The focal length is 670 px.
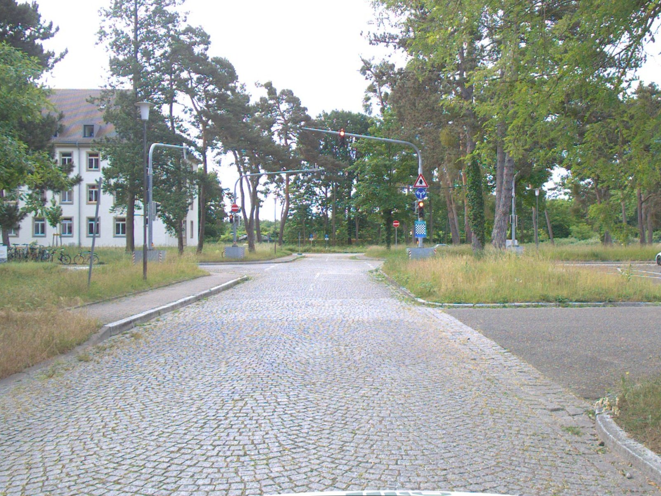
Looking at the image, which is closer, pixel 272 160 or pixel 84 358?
pixel 84 358

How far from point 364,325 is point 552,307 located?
5.99 m

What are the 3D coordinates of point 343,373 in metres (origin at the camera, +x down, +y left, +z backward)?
(1.39, -0.16, -7.72)

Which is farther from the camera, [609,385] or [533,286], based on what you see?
[533,286]

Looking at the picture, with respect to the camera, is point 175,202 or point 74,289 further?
point 175,202

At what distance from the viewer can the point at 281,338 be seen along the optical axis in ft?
34.3

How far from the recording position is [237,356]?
347 inches

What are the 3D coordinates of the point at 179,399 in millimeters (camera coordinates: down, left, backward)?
(1412, 1479, -6632)

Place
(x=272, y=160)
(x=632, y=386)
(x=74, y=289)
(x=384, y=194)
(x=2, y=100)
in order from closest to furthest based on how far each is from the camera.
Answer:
1. (x=632, y=386)
2. (x=2, y=100)
3. (x=74, y=289)
4. (x=272, y=160)
5. (x=384, y=194)

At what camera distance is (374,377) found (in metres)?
7.47

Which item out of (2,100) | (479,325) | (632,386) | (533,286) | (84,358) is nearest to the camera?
(632,386)

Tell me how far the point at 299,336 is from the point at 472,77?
4.59m

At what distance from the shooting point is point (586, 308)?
15.2m

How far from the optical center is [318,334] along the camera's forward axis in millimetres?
11054

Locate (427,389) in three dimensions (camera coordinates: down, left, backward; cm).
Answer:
(141, -102, -699)

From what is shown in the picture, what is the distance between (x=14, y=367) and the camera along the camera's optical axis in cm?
845

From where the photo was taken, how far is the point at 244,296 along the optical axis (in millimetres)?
19393

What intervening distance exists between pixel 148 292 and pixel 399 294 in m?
7.52

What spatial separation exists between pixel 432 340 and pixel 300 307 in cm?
544

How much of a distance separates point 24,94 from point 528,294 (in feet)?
39.5

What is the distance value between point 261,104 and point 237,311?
219ft

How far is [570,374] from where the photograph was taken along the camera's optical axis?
26.0ft

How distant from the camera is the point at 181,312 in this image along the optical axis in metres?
15.3
